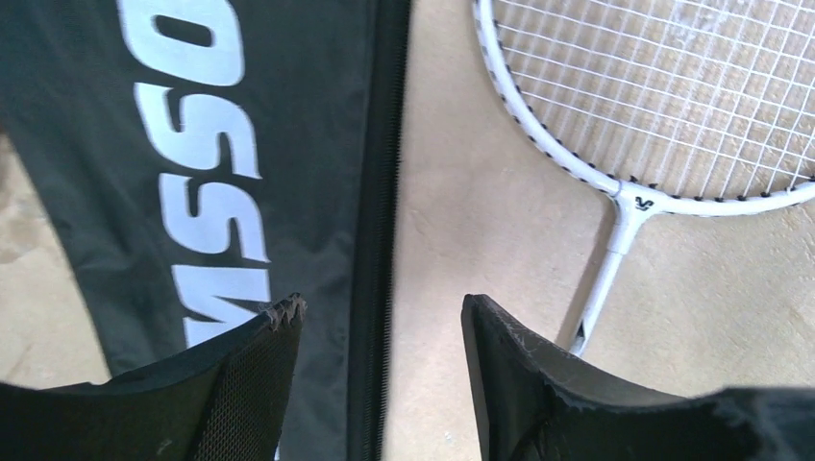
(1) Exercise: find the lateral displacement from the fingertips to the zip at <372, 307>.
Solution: For the zip at <372, 307>: 0.5 inches left.
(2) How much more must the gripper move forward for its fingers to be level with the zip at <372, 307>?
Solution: Looks like 1.1 inches.
